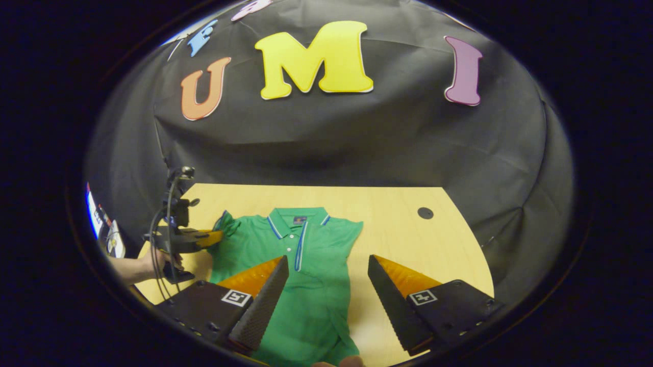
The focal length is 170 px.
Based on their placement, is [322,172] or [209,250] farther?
[322,172]

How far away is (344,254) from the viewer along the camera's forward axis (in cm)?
32.5

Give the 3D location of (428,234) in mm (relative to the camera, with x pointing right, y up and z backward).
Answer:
(268, -142, -358)

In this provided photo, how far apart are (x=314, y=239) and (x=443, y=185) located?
525 millimetres

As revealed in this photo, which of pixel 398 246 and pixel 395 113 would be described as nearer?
pixel 398 246

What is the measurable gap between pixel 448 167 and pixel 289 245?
0.583 metres

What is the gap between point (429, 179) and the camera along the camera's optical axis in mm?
517

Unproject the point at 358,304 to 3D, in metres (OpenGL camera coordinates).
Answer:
(0.061, -0.255, -0.234)

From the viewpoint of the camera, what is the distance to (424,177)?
0.517 m

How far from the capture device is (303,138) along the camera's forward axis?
49.3 centimetres

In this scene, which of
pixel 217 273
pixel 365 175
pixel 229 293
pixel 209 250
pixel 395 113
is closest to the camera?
pixel 229 293

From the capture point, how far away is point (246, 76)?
36.6 centimetres

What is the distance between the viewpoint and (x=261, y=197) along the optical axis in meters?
0.521

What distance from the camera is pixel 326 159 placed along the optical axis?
53.9 cm

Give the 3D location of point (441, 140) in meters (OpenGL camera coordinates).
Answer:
(0.363, 0.172, -0.408)

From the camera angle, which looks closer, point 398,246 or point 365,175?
point 398,246

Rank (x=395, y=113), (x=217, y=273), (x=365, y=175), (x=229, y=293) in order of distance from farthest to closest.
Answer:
(x=365, y=175), (x=395, y=113), (x=217, y=273), (x=229, y=293)

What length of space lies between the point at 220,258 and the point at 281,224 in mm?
198

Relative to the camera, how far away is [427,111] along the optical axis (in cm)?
35.6

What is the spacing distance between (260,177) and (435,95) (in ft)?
2.309

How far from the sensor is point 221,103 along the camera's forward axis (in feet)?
1.394

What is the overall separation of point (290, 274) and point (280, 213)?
0.210 m

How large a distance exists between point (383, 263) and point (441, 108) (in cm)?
48.9
